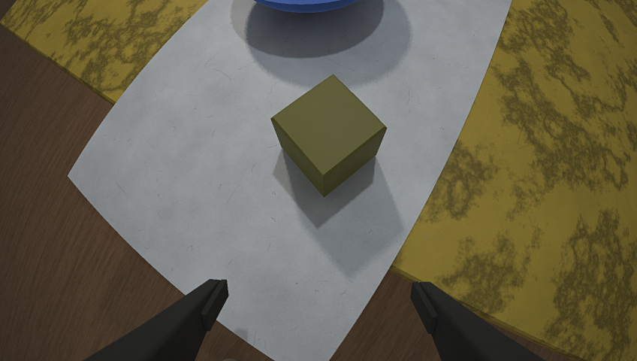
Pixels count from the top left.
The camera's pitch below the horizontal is 74 deg.
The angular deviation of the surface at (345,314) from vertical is 90 deg.
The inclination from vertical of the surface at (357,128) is 90 deg.
